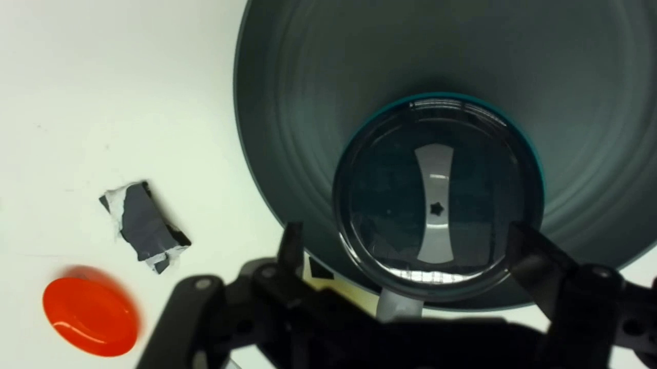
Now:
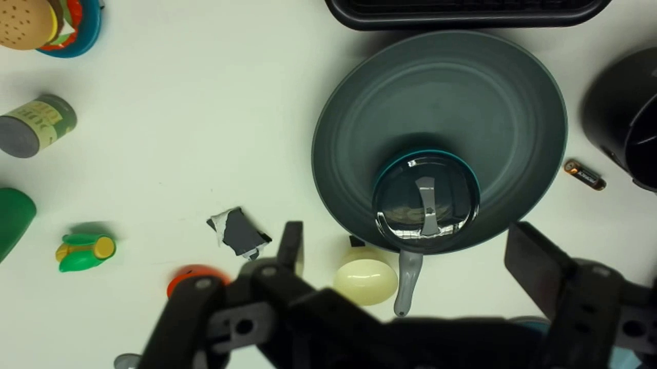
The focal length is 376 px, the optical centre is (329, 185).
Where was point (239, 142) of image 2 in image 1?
[144, 66]
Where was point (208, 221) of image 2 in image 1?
[101, 198]
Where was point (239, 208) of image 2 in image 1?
[144, 182]
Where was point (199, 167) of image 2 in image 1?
[89, 105]
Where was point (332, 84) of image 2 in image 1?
out of view
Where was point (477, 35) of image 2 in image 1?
out of view
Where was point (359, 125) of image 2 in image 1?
[329, 47]
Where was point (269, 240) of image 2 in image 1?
[185, 242]
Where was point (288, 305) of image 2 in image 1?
on the gripper
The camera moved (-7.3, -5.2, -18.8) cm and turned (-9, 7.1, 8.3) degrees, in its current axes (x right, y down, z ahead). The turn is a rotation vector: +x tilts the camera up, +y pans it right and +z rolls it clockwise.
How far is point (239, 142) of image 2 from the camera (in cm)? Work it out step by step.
Same point in image 1: (144, 66)
Lens distortion: small
With the camera's turn undone = (144, 66) rotated by (9, -7.1, -8.3) degrees = (45, 21)
Shift in x = 45 - 239 = -194 px
Pixels from centre = 45 - 329 = -284 px
Depth = (focal length · move right - pixels from centre · move ahead) / shift = (376 · (-7.3) - (-284) · (-18.8)) / (-194) = (-2744.8 - 5339.2) / (-194) = -8084 / (-194) = 41.7 cm
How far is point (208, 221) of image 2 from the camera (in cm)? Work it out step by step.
Same point in image 1: (101, 198)
Lens distortion: small
With the camera's turn undone = (101, 198) rotated by (9, -7.1, -8.3) degrees = (32, 177)
Shift in x = 32 - 208 = -176 px
Pixels from centre = 32 - 329 = -297 px
Depth = (focal length · move right - pixels from centre · move ahead) / shift = (376 · (-7.3) - (-297) · (-18.8)) / (-176) = (-2744.8 - 5583.6) / (-176) = -8328.4 / (-176) = 47.3 cm
